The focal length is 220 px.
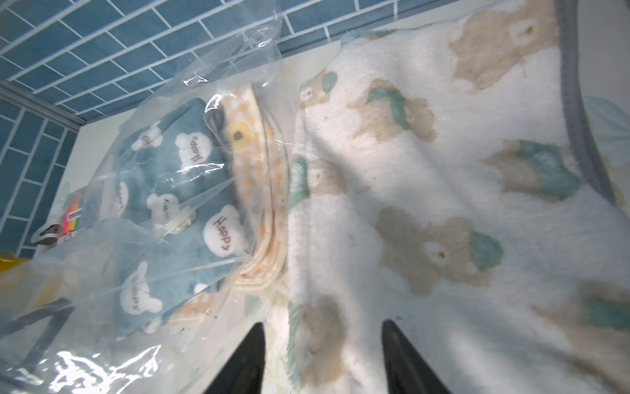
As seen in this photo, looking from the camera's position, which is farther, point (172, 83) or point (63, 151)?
point (63, 151)

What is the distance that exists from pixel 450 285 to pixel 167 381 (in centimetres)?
39.9

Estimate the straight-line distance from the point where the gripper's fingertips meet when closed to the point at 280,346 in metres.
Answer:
0.228

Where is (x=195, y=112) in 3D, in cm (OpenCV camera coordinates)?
(-19.8, -13.7, 36.1)

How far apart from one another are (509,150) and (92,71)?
0.785 m

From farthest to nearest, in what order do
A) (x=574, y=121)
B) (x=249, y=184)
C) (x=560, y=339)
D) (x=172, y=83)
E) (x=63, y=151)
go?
1. (x=63, y=151)
2. (x=172, y=83)
3. (x=249, y=184)
4. (x=574, y=121)
5. (x=560, y=339)

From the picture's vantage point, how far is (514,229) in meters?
0.161

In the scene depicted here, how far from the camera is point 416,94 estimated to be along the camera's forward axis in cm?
21.1

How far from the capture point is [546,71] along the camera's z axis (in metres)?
0.180

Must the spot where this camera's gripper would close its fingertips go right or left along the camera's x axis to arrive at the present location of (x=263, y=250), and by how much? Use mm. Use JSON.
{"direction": "left", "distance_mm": 73}

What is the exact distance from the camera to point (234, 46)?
43.5cm

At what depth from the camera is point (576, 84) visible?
0.174 m

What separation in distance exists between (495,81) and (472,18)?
0.061 m

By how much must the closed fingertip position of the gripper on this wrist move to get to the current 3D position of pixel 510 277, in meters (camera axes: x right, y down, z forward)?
(0.131, -0.003, 0.054)

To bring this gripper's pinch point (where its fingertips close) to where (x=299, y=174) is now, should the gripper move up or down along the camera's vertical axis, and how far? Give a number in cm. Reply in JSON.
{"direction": "up", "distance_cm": 7.3}

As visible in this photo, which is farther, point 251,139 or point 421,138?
point 251,139

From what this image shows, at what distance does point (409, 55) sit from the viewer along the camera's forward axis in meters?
0.221

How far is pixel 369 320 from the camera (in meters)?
0.141

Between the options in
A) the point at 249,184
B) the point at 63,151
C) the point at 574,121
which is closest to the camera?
the point at 574,121

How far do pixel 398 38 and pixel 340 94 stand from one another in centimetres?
8.2

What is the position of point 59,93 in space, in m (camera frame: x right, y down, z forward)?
(-0.660, -0.262, 0.566)

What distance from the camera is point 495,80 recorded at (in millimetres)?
202

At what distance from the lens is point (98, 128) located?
0.620m

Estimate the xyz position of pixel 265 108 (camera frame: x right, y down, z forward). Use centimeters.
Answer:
(-9.5, -16.2, 40.7)

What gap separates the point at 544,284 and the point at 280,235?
0.251m

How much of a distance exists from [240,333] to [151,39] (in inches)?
21.01

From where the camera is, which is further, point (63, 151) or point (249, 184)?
point (63, 151)
